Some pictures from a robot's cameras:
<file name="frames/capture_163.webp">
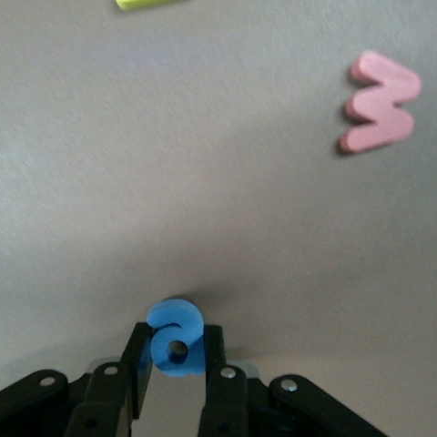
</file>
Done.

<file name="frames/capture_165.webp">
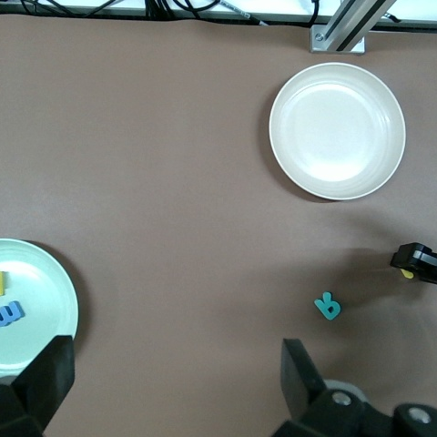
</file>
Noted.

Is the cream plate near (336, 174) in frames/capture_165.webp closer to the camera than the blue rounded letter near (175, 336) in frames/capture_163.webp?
no

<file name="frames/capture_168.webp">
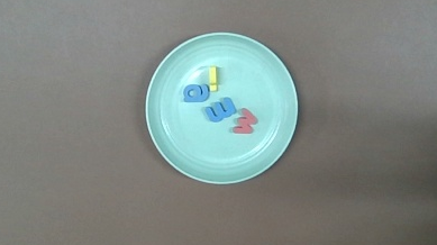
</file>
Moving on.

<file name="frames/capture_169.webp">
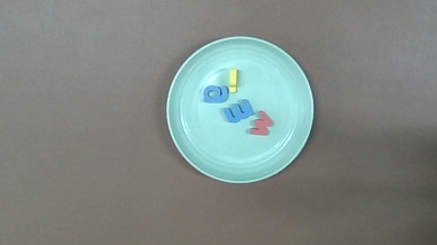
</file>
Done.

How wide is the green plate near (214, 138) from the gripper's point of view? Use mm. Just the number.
200

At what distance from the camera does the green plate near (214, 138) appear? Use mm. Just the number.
615

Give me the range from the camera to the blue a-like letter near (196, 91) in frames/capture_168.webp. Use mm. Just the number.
585

